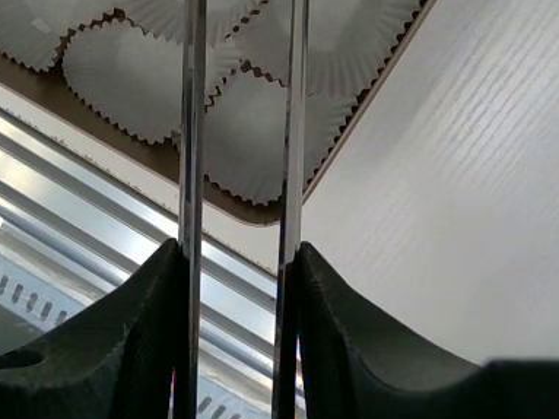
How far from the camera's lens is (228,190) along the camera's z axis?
0.874ft

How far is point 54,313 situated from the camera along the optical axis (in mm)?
369

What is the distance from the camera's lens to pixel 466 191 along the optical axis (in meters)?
0.288

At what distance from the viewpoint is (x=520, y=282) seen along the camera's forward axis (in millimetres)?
306

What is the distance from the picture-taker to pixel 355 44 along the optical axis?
0.248 meters

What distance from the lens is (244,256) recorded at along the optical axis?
1.074 feet

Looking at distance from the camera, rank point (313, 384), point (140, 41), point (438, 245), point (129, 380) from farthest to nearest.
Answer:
point (438, 245)
point (140, 41)
point (313, 384)
point (129, 380)

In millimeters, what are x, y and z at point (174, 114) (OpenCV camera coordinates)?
(-49, -45, 265)

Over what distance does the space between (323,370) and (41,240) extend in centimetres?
30.4

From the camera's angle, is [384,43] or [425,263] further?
[425,263]

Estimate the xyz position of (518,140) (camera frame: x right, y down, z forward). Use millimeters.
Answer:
(112, -32, 272)

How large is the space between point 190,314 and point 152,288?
1.28 inches

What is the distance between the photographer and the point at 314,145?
26.1 cm

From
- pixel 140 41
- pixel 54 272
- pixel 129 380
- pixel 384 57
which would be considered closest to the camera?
pixel 129 380

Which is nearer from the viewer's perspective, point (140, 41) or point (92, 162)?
point (140, 41)

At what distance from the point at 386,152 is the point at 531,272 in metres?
0.100

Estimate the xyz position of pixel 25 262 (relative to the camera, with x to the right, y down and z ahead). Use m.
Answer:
(-0.161, 0.033, 0.355)

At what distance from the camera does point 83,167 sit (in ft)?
1.051

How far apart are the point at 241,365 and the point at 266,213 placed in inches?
5.59

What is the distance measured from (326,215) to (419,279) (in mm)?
62

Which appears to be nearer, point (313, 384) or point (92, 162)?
point (313, 384)

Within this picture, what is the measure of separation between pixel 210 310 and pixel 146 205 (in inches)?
2.98

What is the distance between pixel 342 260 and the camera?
1.043 ft
